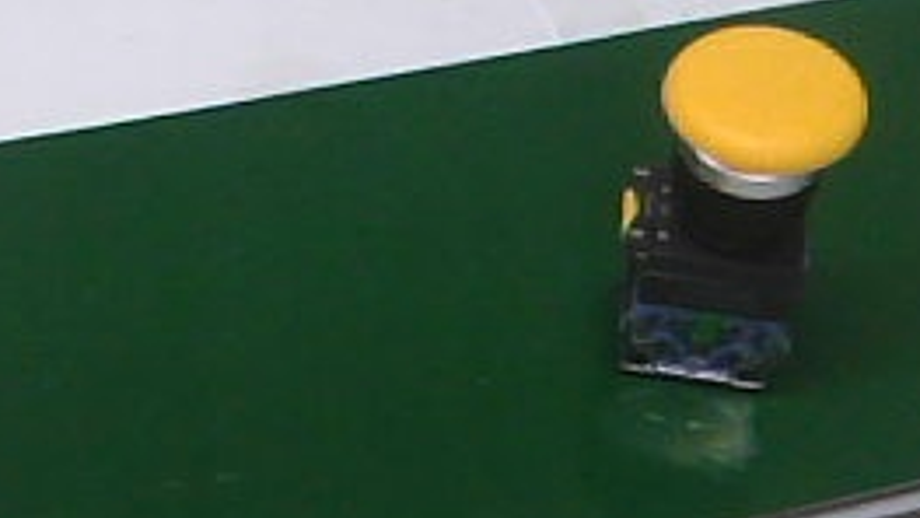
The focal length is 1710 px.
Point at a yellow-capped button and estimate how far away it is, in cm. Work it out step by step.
Location: (771, 99)
Endpoints: (666, 101), (865, 101)
Size in the image = 865 - 666 = 199 px
Actual size ≈ 3.7 cm
Distance = focal length · actual size / size in the image = 1710 · 3.7 / 199 = 31.8 cm
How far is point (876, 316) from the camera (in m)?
0.39
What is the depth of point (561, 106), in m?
0.43
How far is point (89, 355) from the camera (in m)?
0.38
